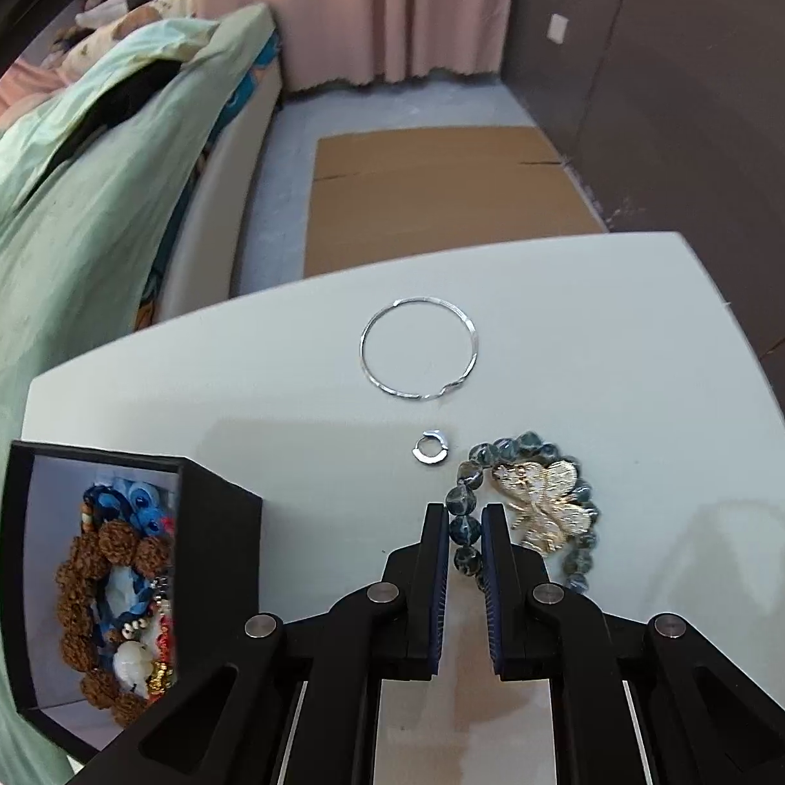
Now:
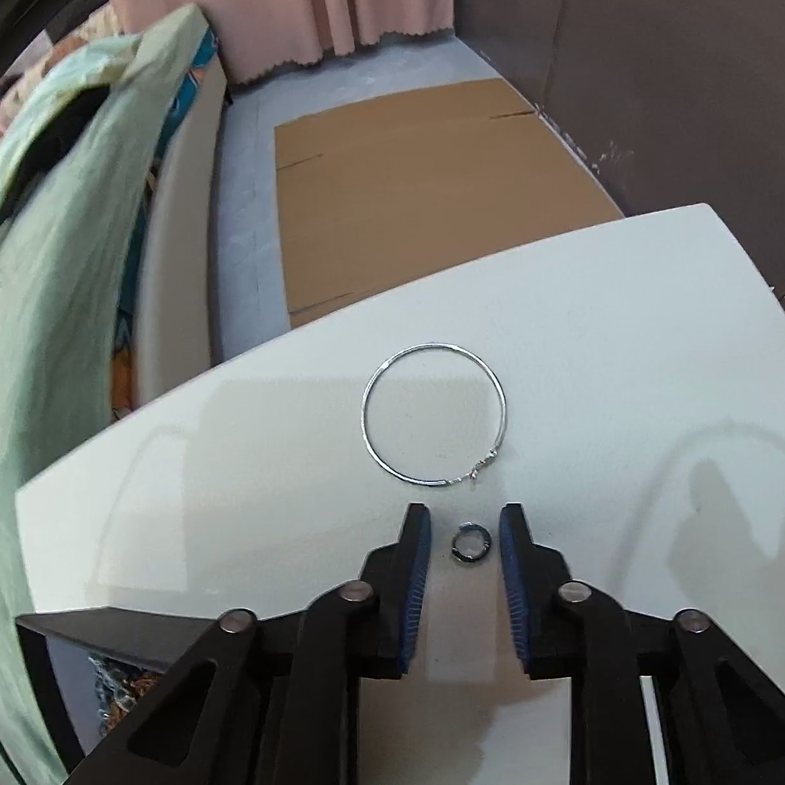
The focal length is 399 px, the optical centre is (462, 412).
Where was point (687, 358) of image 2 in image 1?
[636, 341]
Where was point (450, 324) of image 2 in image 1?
[444, 287]
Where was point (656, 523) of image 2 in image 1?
[596, 464]
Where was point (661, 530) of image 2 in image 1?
[600, 470]
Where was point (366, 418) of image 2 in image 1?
[364, 344]
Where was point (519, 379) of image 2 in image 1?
[491, 332]
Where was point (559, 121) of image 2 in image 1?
[583, 173]
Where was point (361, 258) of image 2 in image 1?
hidden
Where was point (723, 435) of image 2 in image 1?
[665, 406]
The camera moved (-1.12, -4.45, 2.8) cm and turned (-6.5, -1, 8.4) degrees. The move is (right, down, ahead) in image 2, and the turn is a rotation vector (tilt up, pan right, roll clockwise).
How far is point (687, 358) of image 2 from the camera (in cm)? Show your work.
Same point in image 1: (636, 341)
Lens distortion: too large to triangulate
Depth ≈ 14.2 cm
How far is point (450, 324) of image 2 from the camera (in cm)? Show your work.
Same point in image 1: (444, 287)
Lens distortion: small
Corrected for the turn = (444, 287) rotated by (6.5, 1, -8.4) degrees = (428, 239)
Shift in y = 239 − 324 = -85 px
Pixels from centre = 239 − 412 = -173 px
Depth = (focal length × move down − pixels from centre × move ahead) ÷ shift = (399 × (-4.45) − (-173) × 2.8) ÷ (-85) = (-1775.55 − (-484.4)) ÷ (-85) = -1291.15 ÷ (-85) = 15.2 cm
